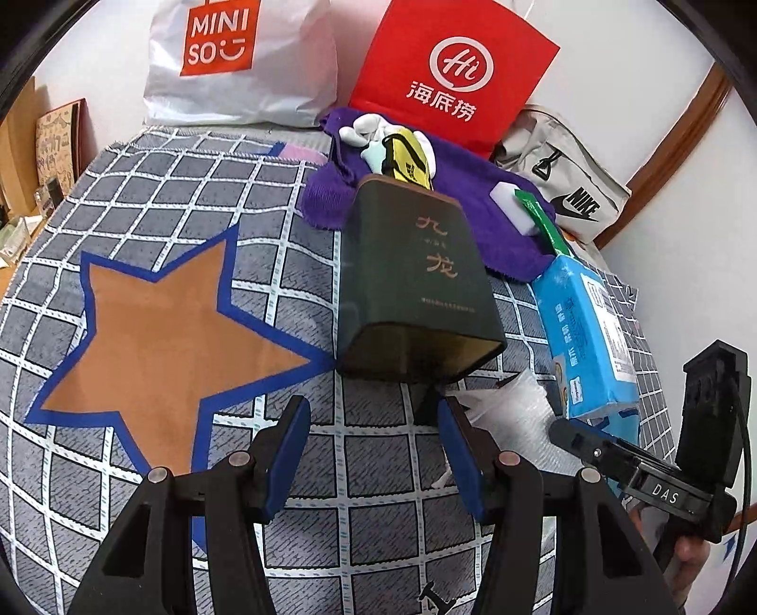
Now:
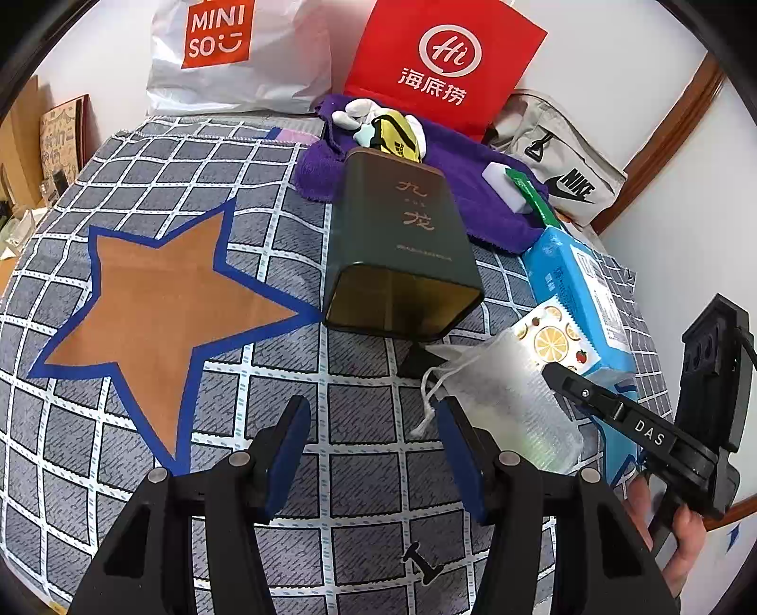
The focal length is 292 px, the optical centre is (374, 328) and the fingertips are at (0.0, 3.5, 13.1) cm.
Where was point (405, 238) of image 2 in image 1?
[429, 290]
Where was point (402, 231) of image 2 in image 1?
[425, 279]
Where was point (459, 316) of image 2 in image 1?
[477, 363]
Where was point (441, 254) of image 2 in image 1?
[465, 306]
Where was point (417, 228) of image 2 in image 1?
[440, 276]
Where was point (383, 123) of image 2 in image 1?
[394, 143]
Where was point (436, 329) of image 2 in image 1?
[452, 373]
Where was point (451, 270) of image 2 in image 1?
[474, 323]
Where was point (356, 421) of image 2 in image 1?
[374, 472]
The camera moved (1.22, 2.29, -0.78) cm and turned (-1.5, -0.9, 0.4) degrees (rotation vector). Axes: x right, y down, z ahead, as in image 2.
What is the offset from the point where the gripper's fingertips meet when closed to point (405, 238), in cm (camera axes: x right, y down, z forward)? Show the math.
Match in image 1: (429, 290)
Lens distortion: small
With the camera's turn undone = (429, 290) rotated by (1.5, 0.9, -0.4) degrees = (434, 282)
Shift in y = 282 - 238 = 44 px
Pixels from centre = 282 - 328 = -46 px
Depth = (focal length · move down - pixels from centre · move ahead) / shift = (292 · 2.29 - (-46) · (-0.78)) / 44 = (668.68 - 35.88) / 44 = 632.8 / 44 = 14.4 cm
Right of the camera ≈ 1.6 cm
Down from the camera ≈ -4.6 cm
From the fingertips = (right, down, depth) - fingertips = (1.6, -4.6, 14.4) - (0.0, 3.5, 13.1) = (1.6, -8.1, 1.3) cm
Between the fingers? no
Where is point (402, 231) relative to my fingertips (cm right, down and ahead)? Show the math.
Match in image 1: (425, 279)
Lens distortion: too large to triangulate
Depth by eye ≈ 14.3 cm
Right of the camera ≈ 1.4 cm
Down from the camera ≈ -5.0 cm
From the fingertips = (right, down, depth) - fingertips = (1.4, -5.0, 14.3) - (0.0, 3.5, 13.1) = (1.4, -8.5, 1.2) cm
Between the fingers? no
